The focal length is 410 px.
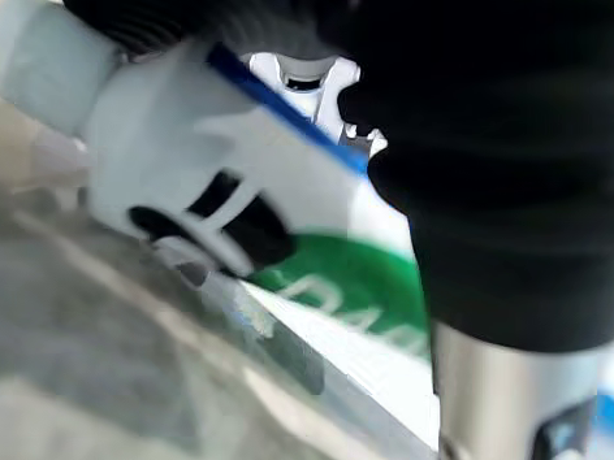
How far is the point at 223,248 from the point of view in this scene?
0.299ft

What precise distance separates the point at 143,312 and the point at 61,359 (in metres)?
0.02

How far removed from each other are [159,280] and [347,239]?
5.6 centimetres

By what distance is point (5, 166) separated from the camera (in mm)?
102

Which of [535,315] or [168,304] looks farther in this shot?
[168,304]

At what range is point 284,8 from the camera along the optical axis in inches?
2.18

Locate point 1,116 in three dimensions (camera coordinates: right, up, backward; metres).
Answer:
(-0.088, 0.033, -0.111)

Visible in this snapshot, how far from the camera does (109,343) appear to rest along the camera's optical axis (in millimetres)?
89

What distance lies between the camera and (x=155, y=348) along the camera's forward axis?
98 mm

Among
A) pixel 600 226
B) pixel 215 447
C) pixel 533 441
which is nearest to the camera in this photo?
pixel 600 226

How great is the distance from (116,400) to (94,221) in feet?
0.14

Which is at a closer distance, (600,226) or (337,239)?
(600,226)

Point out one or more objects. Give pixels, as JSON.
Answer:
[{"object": "white cap", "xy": [43, 60]}]

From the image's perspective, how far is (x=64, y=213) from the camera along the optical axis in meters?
0.10

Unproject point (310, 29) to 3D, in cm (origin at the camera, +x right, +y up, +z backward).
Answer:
(0.0, 3.0, -6.1)

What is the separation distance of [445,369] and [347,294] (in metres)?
0.03

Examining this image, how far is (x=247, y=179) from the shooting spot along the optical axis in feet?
0.27

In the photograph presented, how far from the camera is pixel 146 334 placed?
0.10 meters
